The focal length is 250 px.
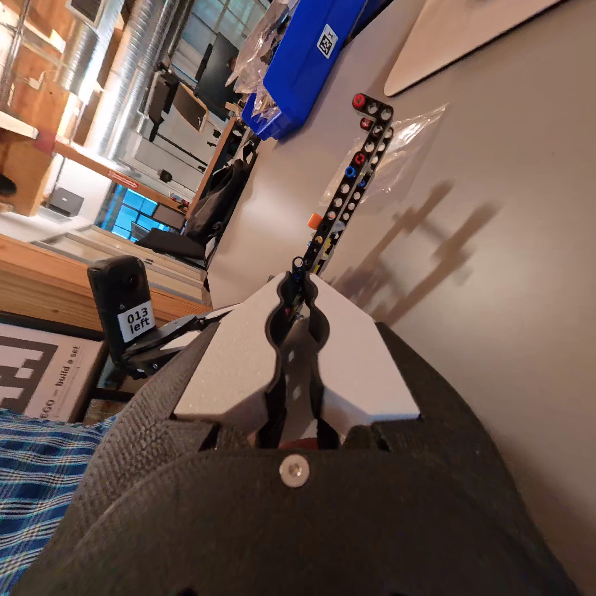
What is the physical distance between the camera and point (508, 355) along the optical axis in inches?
4.17

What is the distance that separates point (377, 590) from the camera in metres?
0.04

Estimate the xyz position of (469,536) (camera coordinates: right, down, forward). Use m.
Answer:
(0.029, 0.040, 0.041)

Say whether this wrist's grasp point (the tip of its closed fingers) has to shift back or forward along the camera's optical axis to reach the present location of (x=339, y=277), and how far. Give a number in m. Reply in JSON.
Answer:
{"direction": "forward", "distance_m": 0.072}

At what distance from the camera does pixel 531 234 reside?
116 millimetres

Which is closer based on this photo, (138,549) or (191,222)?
(138,549)

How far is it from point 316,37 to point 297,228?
0.40 m

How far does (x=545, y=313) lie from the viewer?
0.10 meters

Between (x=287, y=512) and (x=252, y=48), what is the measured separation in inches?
25.69

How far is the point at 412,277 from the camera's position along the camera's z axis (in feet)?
0.53

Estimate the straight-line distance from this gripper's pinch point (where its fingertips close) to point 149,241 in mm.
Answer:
1174

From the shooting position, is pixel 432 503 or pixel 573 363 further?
pixel 573 363

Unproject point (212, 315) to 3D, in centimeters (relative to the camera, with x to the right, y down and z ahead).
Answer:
(-8.8, 1.8, 25.6)

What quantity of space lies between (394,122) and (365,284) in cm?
17.3

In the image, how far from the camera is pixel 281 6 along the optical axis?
17.27 inches

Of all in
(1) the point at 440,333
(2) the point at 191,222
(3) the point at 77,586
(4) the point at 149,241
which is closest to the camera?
(3) the point at 77,586

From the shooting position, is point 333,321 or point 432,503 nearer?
point 432,503

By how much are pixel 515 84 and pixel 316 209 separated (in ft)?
0.65

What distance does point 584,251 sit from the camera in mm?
99

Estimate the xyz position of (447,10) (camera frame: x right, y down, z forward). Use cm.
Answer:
(13.9, -26.8, 23.3)

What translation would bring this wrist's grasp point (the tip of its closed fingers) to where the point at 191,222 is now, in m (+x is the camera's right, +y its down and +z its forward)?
(-0.374, -0.251, 0.728)

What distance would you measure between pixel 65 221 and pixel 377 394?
21.851 feet

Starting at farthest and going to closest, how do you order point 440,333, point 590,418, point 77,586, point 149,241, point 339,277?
point 149,241 > point 339,277 > point 440,333 > point 590,418 > point 77,586

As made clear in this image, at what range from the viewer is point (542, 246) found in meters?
0.11

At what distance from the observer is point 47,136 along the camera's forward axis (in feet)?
12.65

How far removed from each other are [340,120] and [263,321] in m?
0.38

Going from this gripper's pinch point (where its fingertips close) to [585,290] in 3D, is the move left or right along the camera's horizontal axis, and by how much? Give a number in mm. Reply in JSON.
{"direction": "right", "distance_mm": 108}
